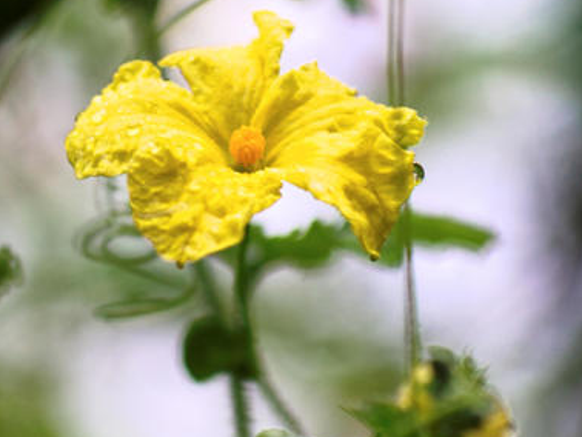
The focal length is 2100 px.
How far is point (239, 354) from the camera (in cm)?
24.0
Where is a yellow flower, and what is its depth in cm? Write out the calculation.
Pixel: (244, 143)
Edges: (70, 137), (410, 156)
Apparent size = √((410 − 70)² + (156 − 137)²) = 341 px
Physical size ≈ 3.4 cm
Distance from the camera = focal length × physical size ÷ apparent size = 2100 × 3.4 ÷ 341 = 20.9 cm
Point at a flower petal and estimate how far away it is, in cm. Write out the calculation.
Pixel: (341, 148)
Edges: (274, 82), (399, 208)
Apparent size = √((399 − 274)² + (208 − 82)²) = 177 px
Physical size ≈ 1.7 cm
Distance from the camera = focal length × physical size ÷ apparent size = 2100 × 1.7 ÷ 177 = 20.2 cm
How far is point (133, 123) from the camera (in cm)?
21.1
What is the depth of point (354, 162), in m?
0.205
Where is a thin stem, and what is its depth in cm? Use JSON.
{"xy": [399, 97], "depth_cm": 23.0}
